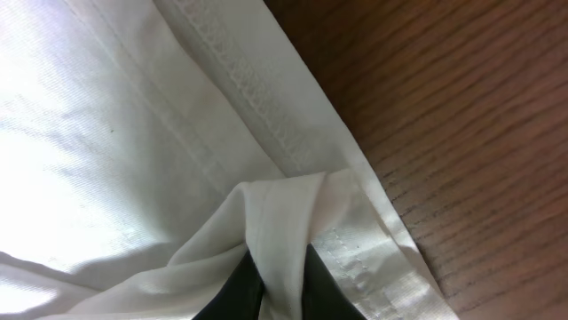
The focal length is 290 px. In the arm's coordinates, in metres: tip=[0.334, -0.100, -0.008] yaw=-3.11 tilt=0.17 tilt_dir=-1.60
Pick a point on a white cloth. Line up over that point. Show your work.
White cloth: pixel (135, 138)
Where the gripper would land: (280, 264)
Offset right in the image ≈ -0.043 m
Offset up in the image ≈ 0.042 m
Image right, in the arm's axes = (cos(yaw), sin(yaw)) = (cos(-3.11), sin(-3.11)) = (-1.000, -0.032)
Image up, in the arm's axes = (-sin(yaw), cos(yaw)) = (0.032, -1.000)
Move = offset right × image right + offset up × image up = -0.043 × (-1.000, -0.032) + 0.042 × (0.032, -1.000) = (0.044, -0.041) m
Goal = tip + move = (0.334, -0.100) + (0.044, -0.041) = (0.378, -0.141) m
Length of the move = √(0.044² + (-0.041)²) = 0.060 m
Already lined up (within 0.02 m)? 0.060 ≥ 0.02, so no
